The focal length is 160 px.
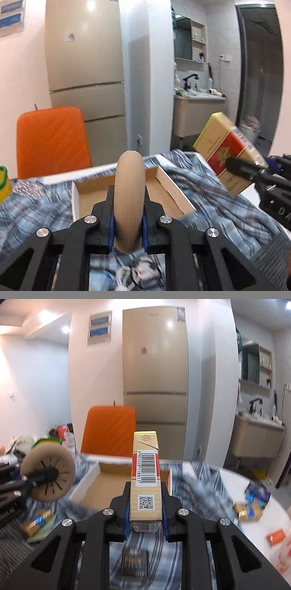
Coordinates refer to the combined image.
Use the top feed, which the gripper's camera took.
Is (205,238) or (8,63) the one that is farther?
(8,63)

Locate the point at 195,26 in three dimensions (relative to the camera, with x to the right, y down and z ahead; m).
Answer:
(0.719, -1.554, 1.548)

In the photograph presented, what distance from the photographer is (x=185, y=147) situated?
2203mm

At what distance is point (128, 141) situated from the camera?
6.115 ft

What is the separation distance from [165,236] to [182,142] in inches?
82.00

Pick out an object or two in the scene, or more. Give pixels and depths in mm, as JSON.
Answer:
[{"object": "fridge", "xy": [85, 68], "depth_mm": 866}, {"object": "orange chair", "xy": [52, 145], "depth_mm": 588}, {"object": "round beige powder puff", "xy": [129, 183], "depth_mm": 84}, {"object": "open shallow cardboard box", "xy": [166, 195], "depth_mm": 387}, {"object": "blue plaid shirt", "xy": [6, 223], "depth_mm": 191}]

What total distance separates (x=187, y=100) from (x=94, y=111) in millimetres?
859

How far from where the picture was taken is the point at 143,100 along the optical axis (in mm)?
1368

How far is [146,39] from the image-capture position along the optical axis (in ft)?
3.538

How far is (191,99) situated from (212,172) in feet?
3.622

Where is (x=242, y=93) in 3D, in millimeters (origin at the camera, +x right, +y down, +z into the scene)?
(1250, -653, 1623)

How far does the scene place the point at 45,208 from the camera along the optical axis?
0.303 m

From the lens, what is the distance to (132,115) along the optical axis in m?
1.656

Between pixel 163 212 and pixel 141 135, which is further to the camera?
pixel 141 135

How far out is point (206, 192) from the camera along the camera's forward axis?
14.65 inches

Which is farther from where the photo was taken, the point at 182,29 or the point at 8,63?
the point at 182,29

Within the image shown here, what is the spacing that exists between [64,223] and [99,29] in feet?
3.541

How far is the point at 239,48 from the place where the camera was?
1396mm
